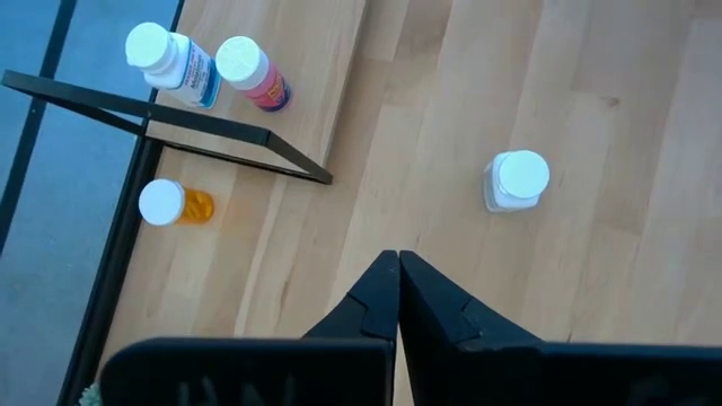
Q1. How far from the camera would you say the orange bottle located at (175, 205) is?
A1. 353 millimeters

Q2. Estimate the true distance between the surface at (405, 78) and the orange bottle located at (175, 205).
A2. 272 millimeters

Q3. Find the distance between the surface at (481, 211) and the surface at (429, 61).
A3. 172 millimeters

